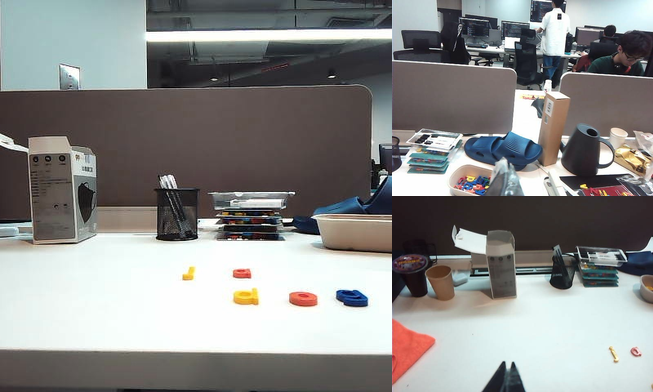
[INFO] tool tip to the stick at (613, 354) along axis: 26.8 centimetres
[INFO] end effector tip to the orange cloth at (409, 347) distance: 44.2 centimetres
[INFO] the stick at (613, 354) lateral side: right
